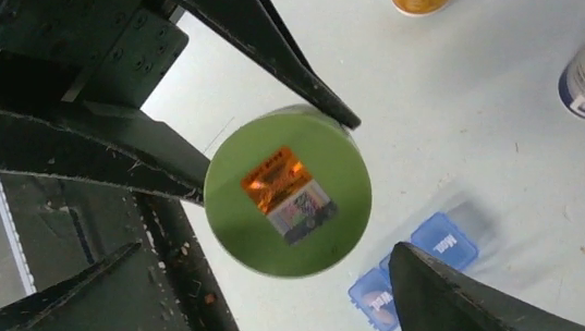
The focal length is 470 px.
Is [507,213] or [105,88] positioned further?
[507,213]

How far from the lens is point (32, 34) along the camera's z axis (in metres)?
0.126

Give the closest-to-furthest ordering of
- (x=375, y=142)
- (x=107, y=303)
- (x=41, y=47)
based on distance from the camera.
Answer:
(x=107, y=303)
(x=41, y=47)
(x=375, y=142)

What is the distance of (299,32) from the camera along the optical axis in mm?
402

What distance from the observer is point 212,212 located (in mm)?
137

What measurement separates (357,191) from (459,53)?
0.274m

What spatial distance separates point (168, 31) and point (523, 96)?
27.1 cm

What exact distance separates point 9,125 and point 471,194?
29.9 centimetres

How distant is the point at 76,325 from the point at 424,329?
0.082 m

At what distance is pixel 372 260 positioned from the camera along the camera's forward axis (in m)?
0.343

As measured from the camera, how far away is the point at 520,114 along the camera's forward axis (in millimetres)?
346

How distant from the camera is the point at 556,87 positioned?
0.345 metres

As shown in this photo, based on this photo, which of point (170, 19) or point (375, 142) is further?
point (375, 142)

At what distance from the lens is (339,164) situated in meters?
0.132

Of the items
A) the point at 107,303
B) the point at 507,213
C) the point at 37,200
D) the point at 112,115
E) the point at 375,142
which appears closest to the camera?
the point at 107,303

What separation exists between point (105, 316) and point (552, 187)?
31.5 centimetres

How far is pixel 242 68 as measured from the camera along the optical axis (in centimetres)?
40.7

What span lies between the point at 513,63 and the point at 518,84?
0.016 m

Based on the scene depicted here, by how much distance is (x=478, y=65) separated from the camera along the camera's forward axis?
362mm

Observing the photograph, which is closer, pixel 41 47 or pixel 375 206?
pixel 41 47

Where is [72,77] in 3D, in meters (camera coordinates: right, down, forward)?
(-0.075, -0.030, 0.158)

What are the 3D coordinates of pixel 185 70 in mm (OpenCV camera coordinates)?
(-95, -84, 419)

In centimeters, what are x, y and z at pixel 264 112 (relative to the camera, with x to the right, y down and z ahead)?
(-2.4, -4.3, 39.2)
